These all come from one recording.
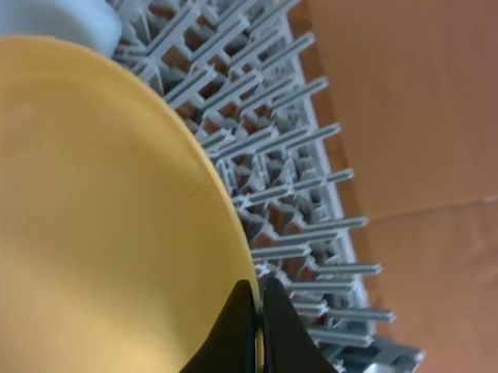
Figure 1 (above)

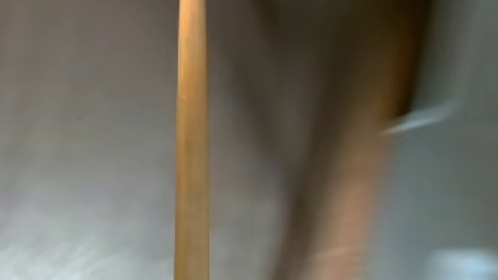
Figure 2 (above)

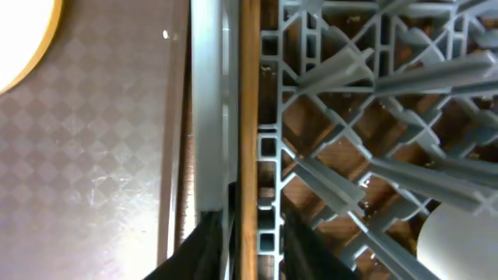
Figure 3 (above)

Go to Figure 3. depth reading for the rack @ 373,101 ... 18.1 centimetres
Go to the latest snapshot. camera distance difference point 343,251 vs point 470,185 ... 8.3 centimetres
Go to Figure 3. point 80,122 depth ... 17.7 centimetres
